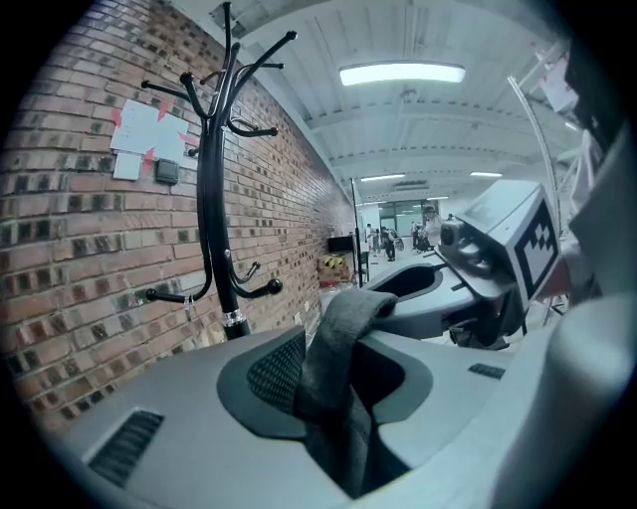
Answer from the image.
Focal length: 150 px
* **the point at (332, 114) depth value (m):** 1.71
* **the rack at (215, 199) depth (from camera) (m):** 0.22
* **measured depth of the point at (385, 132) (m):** 2.16
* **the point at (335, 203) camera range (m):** 3.20
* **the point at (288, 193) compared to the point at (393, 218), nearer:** point at (288, 193)
